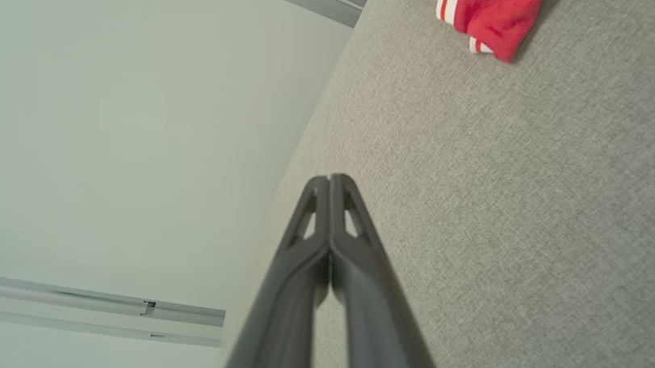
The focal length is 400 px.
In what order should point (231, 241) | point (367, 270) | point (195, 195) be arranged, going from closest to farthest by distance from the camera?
point (367, 270), point (195, 195), point (231, 241)

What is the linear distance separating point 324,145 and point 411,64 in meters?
0.155

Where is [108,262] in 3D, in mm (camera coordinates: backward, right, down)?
(-1096, -602, 215)

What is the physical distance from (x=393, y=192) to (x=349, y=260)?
0.660ft

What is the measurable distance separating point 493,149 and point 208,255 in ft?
3.390

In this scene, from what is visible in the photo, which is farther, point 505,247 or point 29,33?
point 29,33

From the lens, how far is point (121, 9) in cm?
68.7

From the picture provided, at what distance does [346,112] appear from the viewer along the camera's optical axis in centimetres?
38.5

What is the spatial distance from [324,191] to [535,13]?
0.159 metres

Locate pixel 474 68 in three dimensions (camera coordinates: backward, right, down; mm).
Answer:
(-229, 85, -67)

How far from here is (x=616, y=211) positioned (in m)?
0.153

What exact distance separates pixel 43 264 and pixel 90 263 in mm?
124

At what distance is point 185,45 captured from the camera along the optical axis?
0.745 metres

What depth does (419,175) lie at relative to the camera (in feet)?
0.834

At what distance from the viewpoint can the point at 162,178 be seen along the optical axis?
36.95 inches

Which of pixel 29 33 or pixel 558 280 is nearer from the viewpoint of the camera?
pixel 558 280

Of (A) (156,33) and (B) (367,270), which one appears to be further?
(A) (156,33)

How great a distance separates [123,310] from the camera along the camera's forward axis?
1.190 m

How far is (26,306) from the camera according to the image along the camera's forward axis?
1104mm

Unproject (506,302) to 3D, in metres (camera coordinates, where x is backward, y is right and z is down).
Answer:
(-0.188, 0.081, 0.053)

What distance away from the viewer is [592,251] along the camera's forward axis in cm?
15.9

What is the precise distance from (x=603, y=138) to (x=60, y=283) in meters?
1.333

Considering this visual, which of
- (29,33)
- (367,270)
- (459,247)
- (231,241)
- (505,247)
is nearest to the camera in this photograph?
(367,270)
